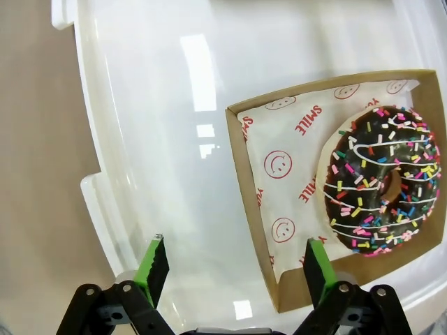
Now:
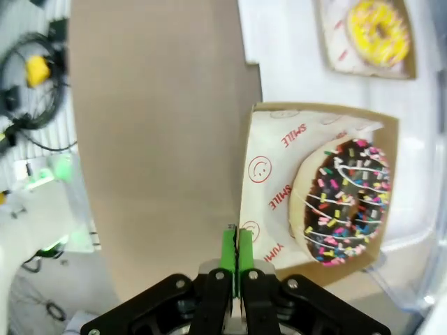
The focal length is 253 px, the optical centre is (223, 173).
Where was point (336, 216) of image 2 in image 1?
moved
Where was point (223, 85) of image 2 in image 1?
[43, 80]
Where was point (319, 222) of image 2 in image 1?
moved
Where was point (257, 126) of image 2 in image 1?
moved
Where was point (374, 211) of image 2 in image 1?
moved
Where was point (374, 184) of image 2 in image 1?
moved
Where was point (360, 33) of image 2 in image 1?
out of view
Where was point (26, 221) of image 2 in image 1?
out of view
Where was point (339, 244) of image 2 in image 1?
moved
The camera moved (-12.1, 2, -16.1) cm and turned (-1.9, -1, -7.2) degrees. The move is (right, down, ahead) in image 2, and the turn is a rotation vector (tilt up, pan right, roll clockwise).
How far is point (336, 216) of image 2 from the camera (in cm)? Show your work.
In image 1: it moved, so can't triangulate
Depth by eye ≈ 15.4 cm
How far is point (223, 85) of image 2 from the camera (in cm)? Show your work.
In image 1: (43, 80)
Lens distortion: too large to triangulate
Depth by eye ≈ 30.6 cm
